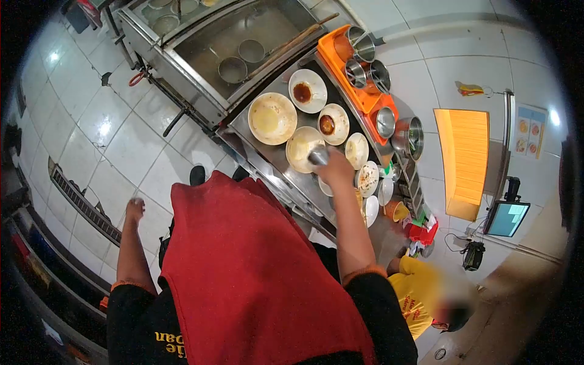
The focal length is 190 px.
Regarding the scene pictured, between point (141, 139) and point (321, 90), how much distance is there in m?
1.247

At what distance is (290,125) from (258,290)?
49.7cm

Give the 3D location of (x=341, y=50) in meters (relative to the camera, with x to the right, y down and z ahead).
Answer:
(0.190, -0.479, 0.530)

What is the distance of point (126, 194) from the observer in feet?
3.547

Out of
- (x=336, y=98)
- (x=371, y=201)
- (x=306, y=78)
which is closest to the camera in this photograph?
(x=306, y=78)

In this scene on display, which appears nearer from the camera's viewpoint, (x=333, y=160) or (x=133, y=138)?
(x=333, y=160)

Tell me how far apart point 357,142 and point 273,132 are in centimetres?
40.1

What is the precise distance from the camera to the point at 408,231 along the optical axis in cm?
157.0

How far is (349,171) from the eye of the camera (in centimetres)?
46.7

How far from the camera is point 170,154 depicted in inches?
44.79

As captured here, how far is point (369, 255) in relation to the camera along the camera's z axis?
1.245 ft

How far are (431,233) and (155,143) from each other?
7.805 ft

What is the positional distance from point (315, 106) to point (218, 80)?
346 mm

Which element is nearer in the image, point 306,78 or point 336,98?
point 306,78

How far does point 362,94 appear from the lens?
2.052 ft

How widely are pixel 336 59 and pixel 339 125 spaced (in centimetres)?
26.6

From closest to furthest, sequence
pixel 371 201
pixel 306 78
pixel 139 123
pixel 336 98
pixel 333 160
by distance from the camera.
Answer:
pixel 333 160, pixel 306 78, pixel 336 98, pixel 371 201, pixel 139 123

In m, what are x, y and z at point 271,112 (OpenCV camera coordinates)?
(-0.053, -0.233, 0.588)

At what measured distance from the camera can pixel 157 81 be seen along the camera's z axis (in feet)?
2.250

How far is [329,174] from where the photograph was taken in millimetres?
462

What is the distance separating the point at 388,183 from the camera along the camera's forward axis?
95.4 cm

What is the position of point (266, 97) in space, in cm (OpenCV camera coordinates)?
(-6.3, -25.6, 51.5)
